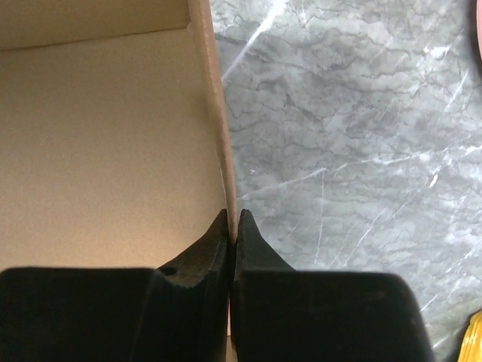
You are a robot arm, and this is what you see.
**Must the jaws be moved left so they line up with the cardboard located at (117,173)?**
Yes

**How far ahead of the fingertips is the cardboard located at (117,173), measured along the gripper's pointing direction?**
1.0 in

